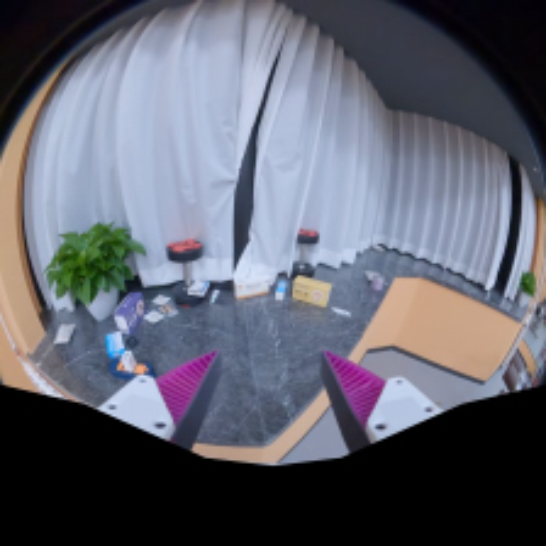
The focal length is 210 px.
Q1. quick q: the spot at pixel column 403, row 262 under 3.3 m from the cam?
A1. yes

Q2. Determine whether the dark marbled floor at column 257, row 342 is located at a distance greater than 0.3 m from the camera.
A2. yes

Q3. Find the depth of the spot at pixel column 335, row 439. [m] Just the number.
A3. 1.08

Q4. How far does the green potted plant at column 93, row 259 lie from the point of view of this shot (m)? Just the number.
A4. 0.55

